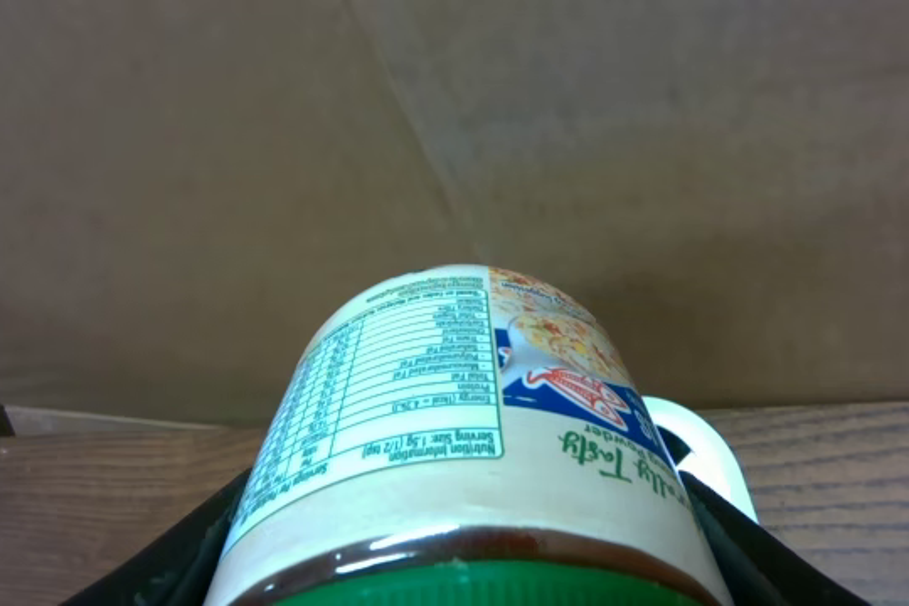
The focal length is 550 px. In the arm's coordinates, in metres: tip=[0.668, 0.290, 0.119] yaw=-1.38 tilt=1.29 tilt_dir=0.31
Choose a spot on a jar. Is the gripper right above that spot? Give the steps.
Jar: at (463, 482)
Where the gripper would land: (481, 501)
Offset right in the picture ~ 0.012 m (measured in the arm's xy plane; from this camera angle, the point appears left of the landing spot)
Offset up in the picture ~ -0.017 m (measured in the arm's xy plane; from this camera angle, the point appears above the landing spot)
Picture right, in the arm's axes = (cos(yaw), sin(yaw)) = (cos(-1.38), sin(-1.38)) = (0.190, -0.982)
Picture up, in the arm's axes = (-sin(yaw), cos(yaw)) = (0.982, 0.190)
Move = offset right * picture right + offset up * picture up = 0.012 * (0.190, -0.982) + (-0.017) * (0.982, 0.190) = (-0.014, -0.015) m
Goal = tip + move = (0.668, 0.290) + (-0.014, -0.015) = (0.654, 0.275) m
Distance to move = sqrt((-0.014)**2 + (-0.015)**2) = 0.021 m
Lined up (within 0.02 m)? 0.021 >= 0.02, so no
